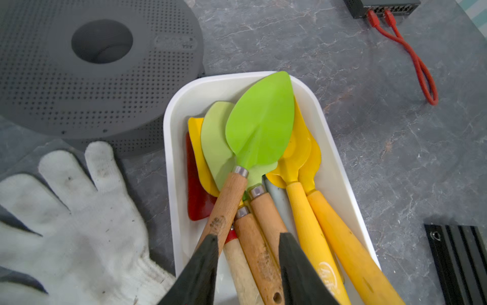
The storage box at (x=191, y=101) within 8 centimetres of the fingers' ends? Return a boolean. false
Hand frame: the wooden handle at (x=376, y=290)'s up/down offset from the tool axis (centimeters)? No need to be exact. Shift 6 centimetres down to line up.
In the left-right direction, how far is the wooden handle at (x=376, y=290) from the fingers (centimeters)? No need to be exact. Approximately 10 centimetres right.
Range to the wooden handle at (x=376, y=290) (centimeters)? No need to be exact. Around 13 centimetres.
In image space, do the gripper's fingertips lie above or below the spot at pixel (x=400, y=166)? The gripper's fingertips appear below the spot at pixel (x=400, y=166) in the shot.
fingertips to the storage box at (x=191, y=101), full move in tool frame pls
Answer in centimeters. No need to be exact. Move the gripper 5 centimetres left, 5 centimetres up and 11 centimetres forward.
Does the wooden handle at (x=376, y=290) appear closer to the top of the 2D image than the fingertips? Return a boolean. False.
